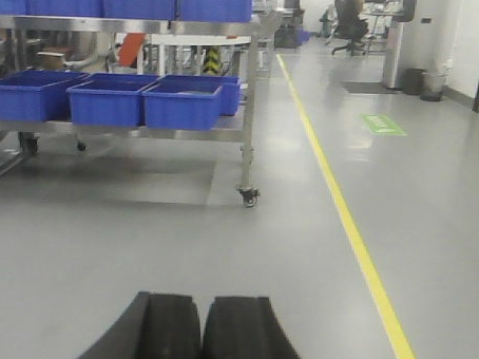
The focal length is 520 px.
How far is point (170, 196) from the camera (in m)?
2.823
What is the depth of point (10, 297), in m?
1.845
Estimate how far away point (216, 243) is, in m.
2.258
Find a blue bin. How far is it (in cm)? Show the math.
Pixel: (208, 3)
Opposite edges: (178, 3), (251, 3)
Size in the image = 251 − 178 = 73 px
Physical size ≈ 34.9 cm
Depth = focal length × physical size ÷ size in the image = 520 × 34.9 ÷ 73 = 248.6 cm
